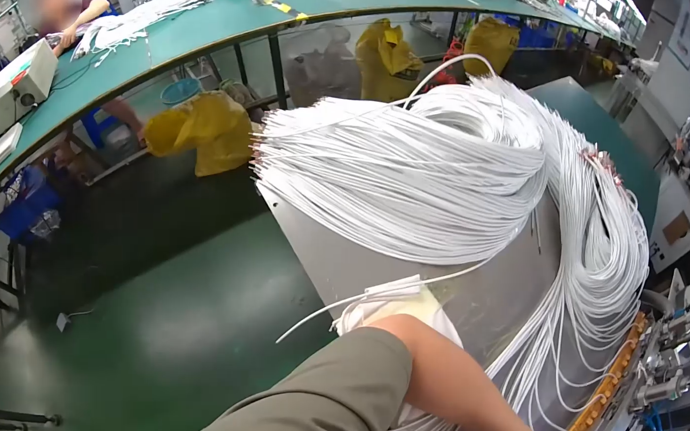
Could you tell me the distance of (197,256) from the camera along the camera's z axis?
1.235 metres

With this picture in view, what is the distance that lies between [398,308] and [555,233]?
42.2cm

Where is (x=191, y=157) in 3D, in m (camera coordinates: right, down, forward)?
(-0.837, -0.336, 1.505)

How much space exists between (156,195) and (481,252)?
5.470ft

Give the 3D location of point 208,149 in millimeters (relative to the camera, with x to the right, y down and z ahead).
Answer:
(-669, -340, 1375)

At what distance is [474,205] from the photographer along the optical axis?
0.391 m

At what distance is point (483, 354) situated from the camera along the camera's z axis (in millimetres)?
369

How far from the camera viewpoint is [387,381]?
0.722 feet

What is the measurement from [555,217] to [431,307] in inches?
16.37

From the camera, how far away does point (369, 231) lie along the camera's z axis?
0.423 meters

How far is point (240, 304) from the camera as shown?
1091 mm

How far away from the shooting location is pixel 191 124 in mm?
1004

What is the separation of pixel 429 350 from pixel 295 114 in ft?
1.360

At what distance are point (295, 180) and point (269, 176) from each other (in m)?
0.045

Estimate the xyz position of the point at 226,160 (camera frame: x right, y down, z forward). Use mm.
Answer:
(-569, -277, 1380)

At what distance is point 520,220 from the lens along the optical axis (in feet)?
1.419

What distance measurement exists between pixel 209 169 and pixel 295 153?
3.753ft

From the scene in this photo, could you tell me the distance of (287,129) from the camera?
47.5 centimetres
